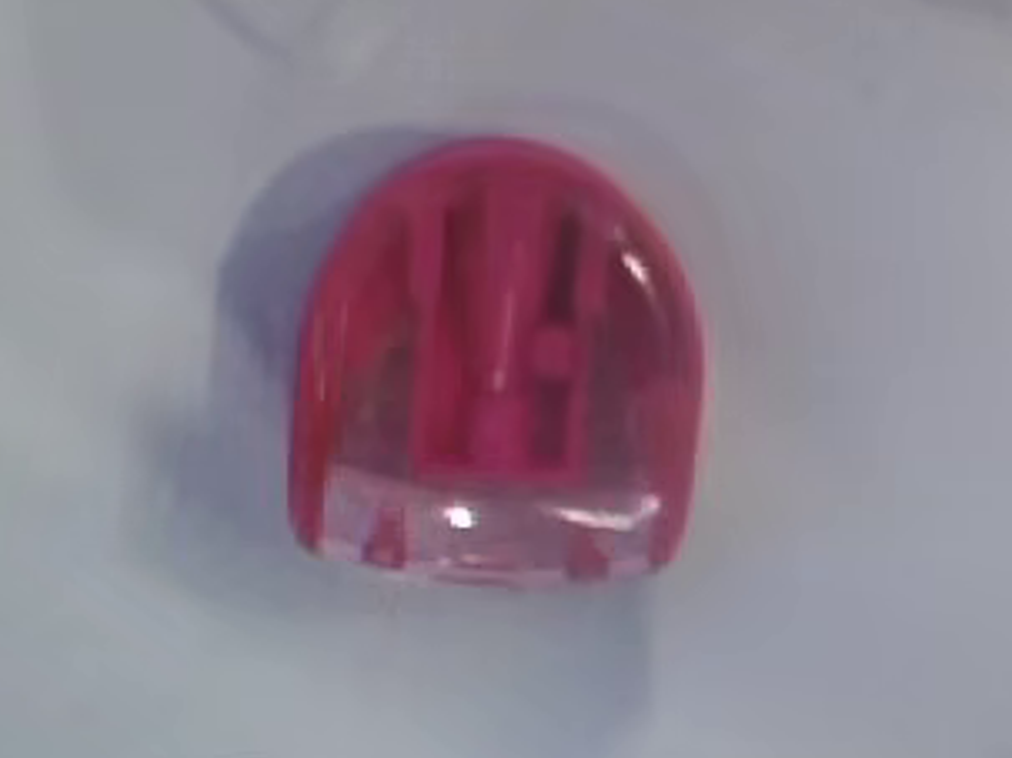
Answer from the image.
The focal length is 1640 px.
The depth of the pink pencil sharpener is 6 in.
